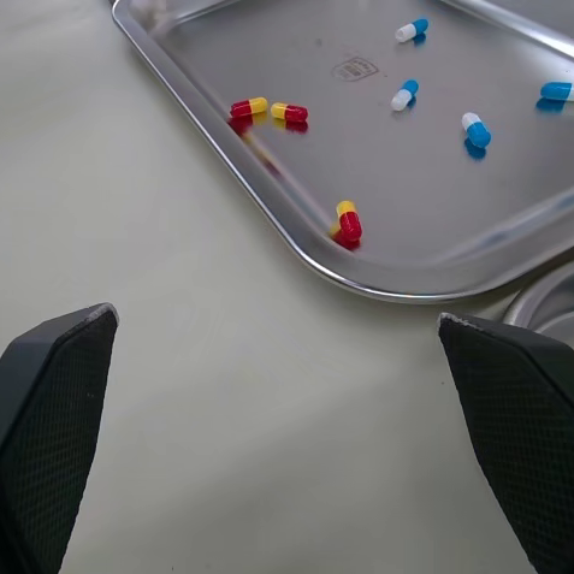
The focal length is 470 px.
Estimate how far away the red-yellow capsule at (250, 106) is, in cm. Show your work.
Real size: about 2.0 cm
Edges: (230, 112), (267, 102)
Apparent size = sqrt((267 - 230)^2 + (112 - 102)^2) = 38 px
Depth = focal length * real size / apparent size = 470 * 2.0 / 38 = 24.7 cm
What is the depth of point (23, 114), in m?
0.279
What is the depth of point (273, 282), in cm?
17.9
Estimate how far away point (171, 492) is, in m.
0.137
